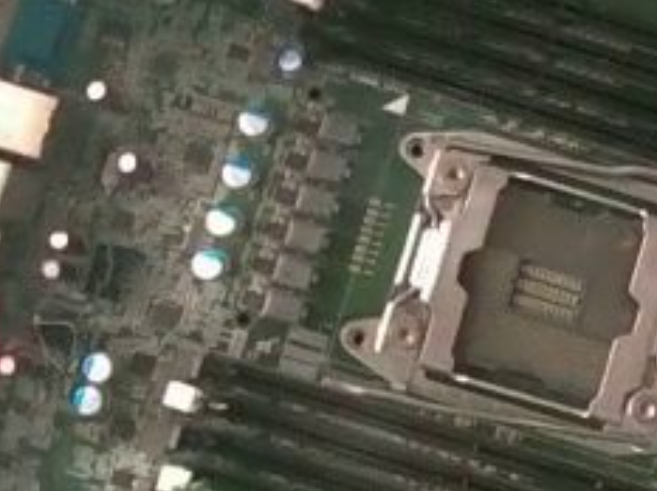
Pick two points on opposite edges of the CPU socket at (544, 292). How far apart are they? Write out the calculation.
True size ≈ 7.4 cm
Endpoints: (509, 417), (582, 162)
Size in pixels = √((582 - 509)² + (417 - 162)²) = 265 px
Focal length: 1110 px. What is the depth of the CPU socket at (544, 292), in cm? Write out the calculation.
Distance from the camera = focal length · true size / size in pixels = 1110 · 7.4 / 265 = 31.0 cm
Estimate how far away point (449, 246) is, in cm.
30.6
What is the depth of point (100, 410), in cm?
31.0
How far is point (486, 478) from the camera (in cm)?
30.8
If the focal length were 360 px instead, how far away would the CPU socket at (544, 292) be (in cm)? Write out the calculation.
Distance from the camera = focal length · true size / size in pixels = 360 · 7.4 / 265 = 10.1 cm
